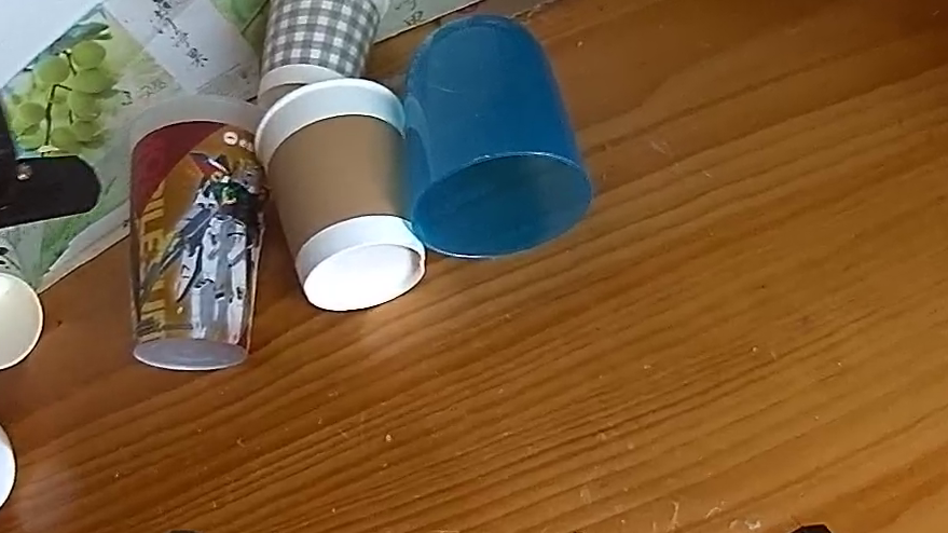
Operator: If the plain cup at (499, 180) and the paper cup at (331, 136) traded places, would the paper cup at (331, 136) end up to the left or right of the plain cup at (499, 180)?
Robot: Right.
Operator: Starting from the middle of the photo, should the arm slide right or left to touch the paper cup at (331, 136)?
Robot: Left.
